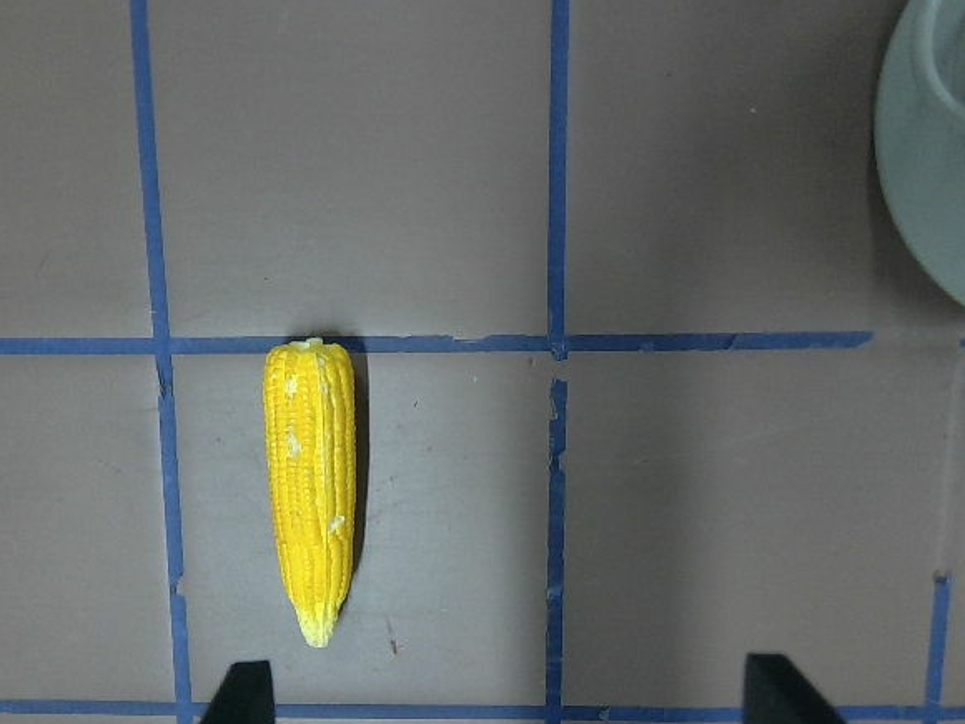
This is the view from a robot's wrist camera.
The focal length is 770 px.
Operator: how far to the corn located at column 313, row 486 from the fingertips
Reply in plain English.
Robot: I estimate 0.287 m.
